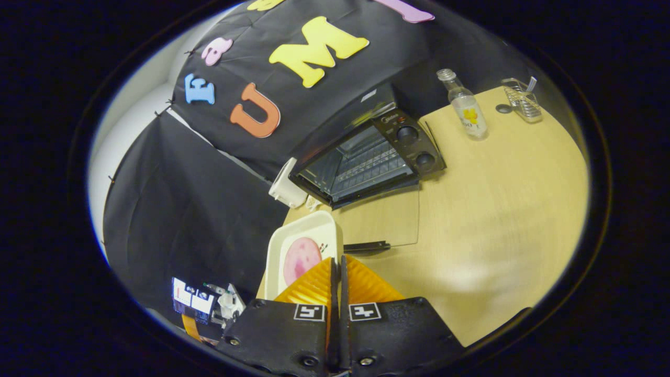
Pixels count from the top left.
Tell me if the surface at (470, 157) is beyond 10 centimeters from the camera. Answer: yes
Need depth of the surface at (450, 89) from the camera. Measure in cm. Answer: 21.4 centimeters
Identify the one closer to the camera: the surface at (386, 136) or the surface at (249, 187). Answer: the surface at (386, 136)
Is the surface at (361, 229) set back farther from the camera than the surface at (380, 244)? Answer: yes
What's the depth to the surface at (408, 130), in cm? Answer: 24.4 centimeters
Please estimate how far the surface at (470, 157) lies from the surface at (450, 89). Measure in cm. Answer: 17.2 centimeters
